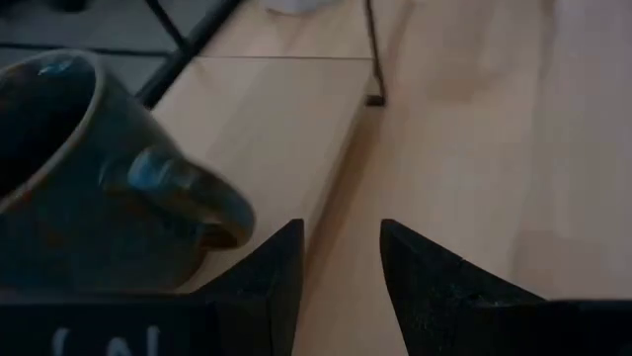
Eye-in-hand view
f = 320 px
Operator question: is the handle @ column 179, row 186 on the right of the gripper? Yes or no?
No
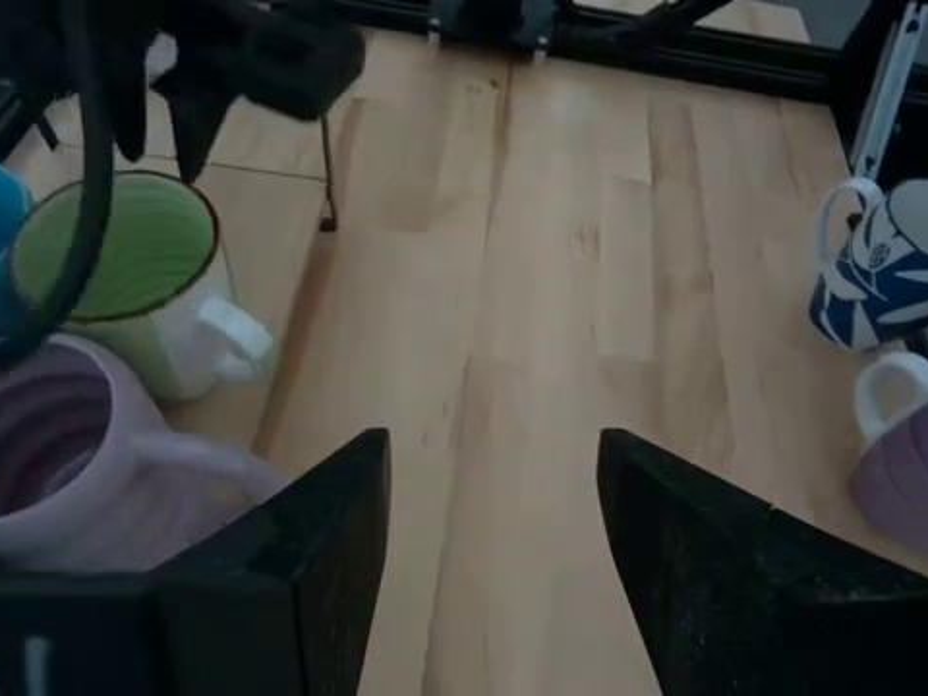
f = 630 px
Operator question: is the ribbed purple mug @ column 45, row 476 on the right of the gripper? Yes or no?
No
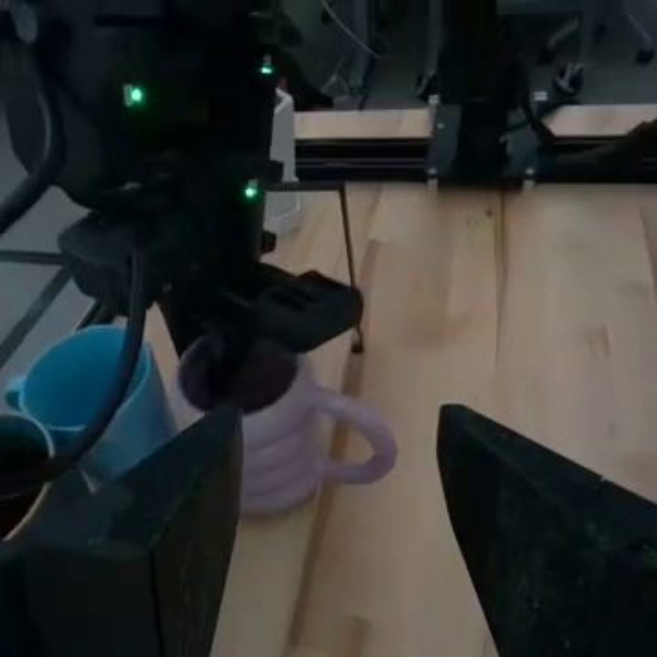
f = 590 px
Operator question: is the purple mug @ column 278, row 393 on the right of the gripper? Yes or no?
No
